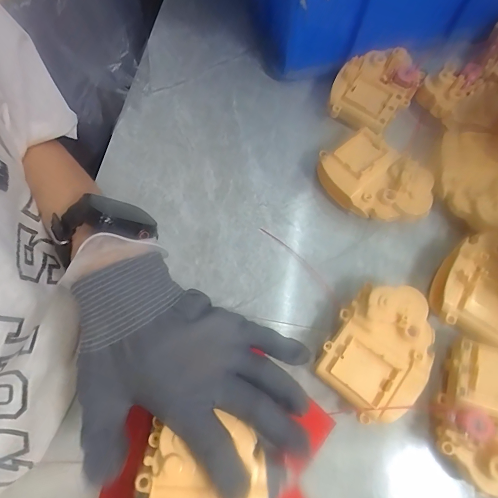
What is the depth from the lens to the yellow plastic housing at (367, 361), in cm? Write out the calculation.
Edge pixels: (367, 283), (367, 423)
True size across the line of sight ≈ 11.0 cm
Size in the image = 423 − 283 = 140 px
Focal length ≈ 340 px
Distance = focal length × true size / size in the image = 340 × 11.0 / 140 = 26.7 cm
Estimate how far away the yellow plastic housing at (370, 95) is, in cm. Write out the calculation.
Edge pixels: (401, 47), (354, 129)
True size across the line of sight ≈ 9.8 cm
Size in the image = √((401 − 354)² + (129 − 47)²) = 95 px
Distance = focal length × true size / size in the image = 340 × 9.8 / 95 = 35.1 cm
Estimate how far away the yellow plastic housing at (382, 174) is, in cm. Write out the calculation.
Edge pixels: (323, 150), (418, 218)
True size across the line of sight ≈ 10.9 cm
Size in the image = √((418 − 323)² + (218 − 150)²) = 117 px
Distance = focal length × true size / size in the image = 340 × 10.9 / 117 = 31.7 cm
